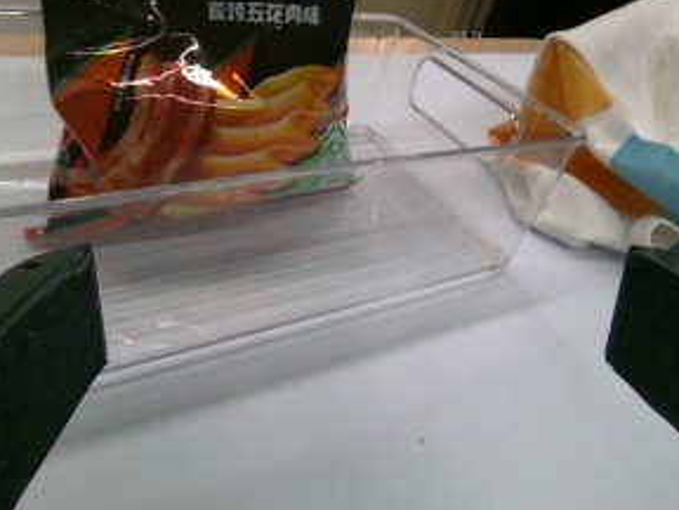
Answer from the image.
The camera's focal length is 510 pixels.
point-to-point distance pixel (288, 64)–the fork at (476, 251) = no fork in this image
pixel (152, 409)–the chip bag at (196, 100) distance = 13.0 cm
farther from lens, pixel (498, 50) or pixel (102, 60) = pixel (498, 50)
